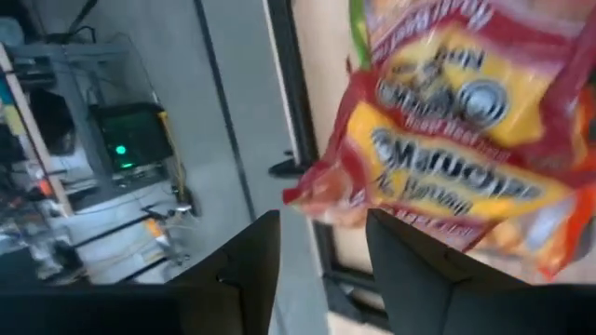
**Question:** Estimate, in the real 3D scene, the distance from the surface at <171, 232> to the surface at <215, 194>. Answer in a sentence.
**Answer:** The surface at <171, 232> and the surface at <215, 194> are 1084 mm apart.

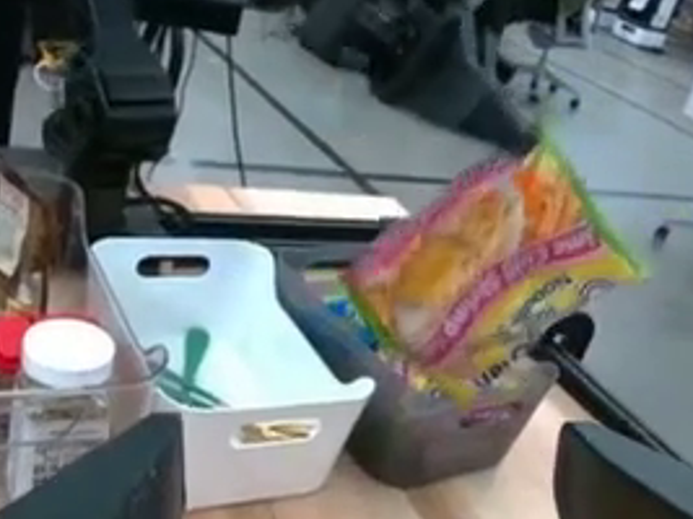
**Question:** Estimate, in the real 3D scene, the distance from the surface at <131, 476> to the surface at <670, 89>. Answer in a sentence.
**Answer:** The surface at <131, 476> and the surface at <670, 89> are 5993 mm apart.

